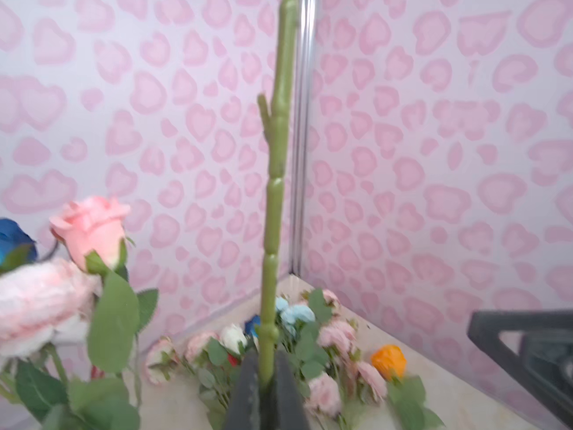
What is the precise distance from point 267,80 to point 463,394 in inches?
29.40

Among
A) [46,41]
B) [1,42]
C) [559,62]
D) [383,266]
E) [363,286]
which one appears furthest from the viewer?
[363,286]

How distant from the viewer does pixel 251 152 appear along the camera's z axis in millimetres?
737

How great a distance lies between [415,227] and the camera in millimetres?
701

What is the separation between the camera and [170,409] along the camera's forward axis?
538mm

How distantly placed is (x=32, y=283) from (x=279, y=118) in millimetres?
203

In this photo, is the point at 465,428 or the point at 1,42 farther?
the point at 465,428

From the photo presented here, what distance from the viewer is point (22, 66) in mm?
395

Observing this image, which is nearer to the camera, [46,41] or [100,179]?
[46,41]

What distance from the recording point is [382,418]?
22.08 inches

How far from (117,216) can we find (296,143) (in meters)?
0.649

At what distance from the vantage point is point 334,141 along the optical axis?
0.783 m

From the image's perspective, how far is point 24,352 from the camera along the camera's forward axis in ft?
0.544

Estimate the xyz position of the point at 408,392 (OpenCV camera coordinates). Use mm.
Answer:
(222, 305, 585)

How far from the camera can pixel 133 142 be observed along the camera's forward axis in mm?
534

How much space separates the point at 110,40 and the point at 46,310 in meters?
0.466

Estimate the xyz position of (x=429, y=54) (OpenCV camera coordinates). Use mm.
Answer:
(277, -295, 587)

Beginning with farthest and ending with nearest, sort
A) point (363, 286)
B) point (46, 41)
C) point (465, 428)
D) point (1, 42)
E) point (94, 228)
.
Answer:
point (363, 286)
point (465, 428)
point (46, 41)
point (1, 42)
point (94, 228)

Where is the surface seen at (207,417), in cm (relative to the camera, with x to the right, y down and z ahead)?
(-14.0, 32.9, 52.6)

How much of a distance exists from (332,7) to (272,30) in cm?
14.9

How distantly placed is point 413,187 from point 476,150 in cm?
13.6

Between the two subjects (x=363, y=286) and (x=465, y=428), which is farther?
(x=363, y=286)

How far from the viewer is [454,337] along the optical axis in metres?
0.706
